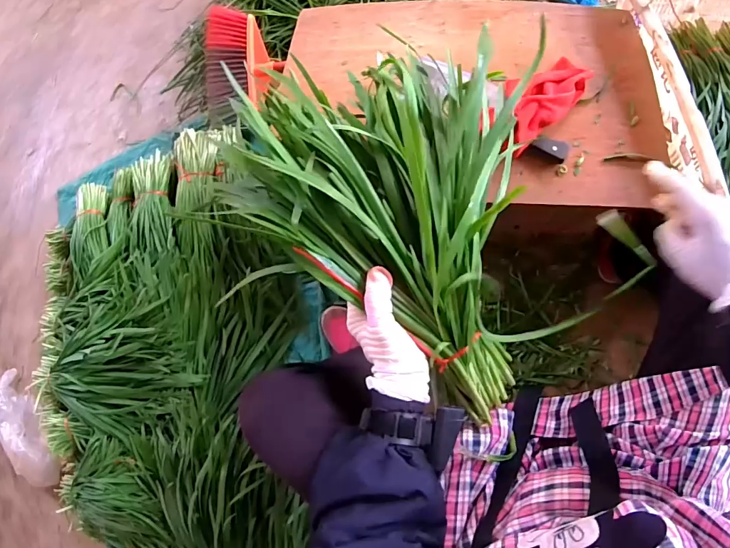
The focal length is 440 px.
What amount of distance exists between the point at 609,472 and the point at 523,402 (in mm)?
178

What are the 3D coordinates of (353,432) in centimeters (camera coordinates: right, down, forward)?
(-1.5, 15.4, 40.8)

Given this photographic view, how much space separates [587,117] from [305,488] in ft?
1.947

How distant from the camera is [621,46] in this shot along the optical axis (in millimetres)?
529

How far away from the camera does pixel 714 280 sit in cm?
26.8

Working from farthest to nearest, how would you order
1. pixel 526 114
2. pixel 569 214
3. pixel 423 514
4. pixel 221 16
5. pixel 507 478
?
1. pixel 221 16
2. pixel 569 214
3. pixel 526 114
4. pixel 507 478
5. pixel 423 514

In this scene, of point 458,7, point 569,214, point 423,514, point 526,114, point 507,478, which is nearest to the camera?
point 423,514

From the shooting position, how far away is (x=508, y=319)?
79.9cm

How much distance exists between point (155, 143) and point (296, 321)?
0.616m

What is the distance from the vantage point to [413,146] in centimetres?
38.1

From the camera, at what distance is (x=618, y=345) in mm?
734

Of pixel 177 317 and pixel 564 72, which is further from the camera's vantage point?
pixel 177 317

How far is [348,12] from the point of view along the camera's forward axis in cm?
65.6

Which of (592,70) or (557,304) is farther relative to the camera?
(557,304)

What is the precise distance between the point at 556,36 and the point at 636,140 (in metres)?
0.215

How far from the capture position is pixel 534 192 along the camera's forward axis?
542 mm

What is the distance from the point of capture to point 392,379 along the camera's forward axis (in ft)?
1.331

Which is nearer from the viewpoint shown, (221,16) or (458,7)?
(458,7)

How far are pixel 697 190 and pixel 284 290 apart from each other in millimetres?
768

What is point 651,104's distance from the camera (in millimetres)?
513

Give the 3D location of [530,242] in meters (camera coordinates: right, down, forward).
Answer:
(0.320, -0.057, 0.805)

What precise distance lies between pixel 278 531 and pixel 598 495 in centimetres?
60.1

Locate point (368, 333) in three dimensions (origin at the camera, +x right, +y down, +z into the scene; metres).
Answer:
(0.003, 0.056, 0.414)
